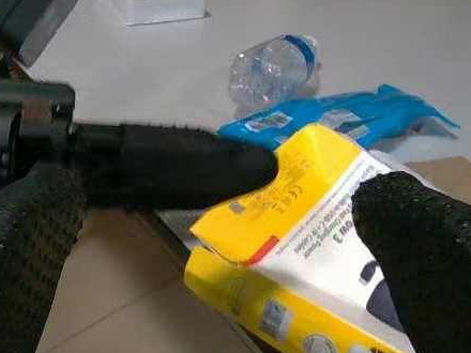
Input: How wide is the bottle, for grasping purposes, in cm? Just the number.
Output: 5.1
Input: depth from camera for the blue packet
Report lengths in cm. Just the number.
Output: 32.0
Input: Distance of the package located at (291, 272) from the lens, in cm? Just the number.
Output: 20.6
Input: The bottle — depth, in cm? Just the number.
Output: 33.8
